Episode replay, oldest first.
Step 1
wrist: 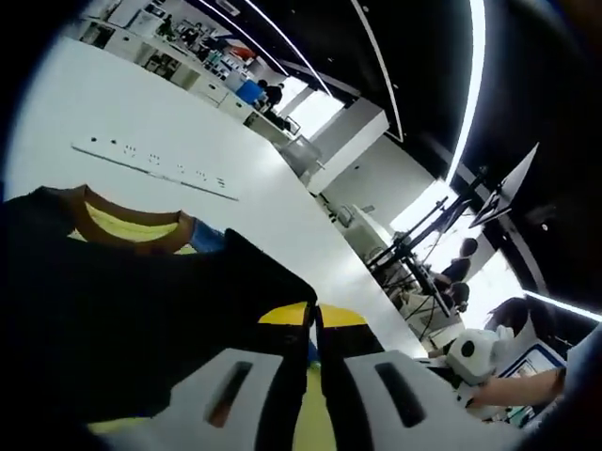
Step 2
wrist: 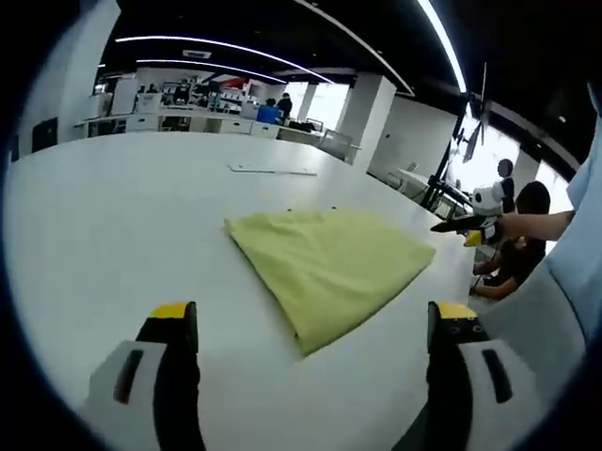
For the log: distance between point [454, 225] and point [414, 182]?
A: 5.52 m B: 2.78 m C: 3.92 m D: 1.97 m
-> D: 1.97 m
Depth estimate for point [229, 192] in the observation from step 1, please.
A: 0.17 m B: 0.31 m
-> B: 0.31 m
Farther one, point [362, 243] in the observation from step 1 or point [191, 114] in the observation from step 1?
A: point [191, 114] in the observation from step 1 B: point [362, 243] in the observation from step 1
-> B: point [362, 243] in the observation from step 1
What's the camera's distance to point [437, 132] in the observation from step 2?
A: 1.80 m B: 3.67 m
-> B: 3.67 m
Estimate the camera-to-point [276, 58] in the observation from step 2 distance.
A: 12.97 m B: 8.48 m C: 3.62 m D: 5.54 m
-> C: 3.62 m
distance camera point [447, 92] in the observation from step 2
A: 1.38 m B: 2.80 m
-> B: 2.80 m
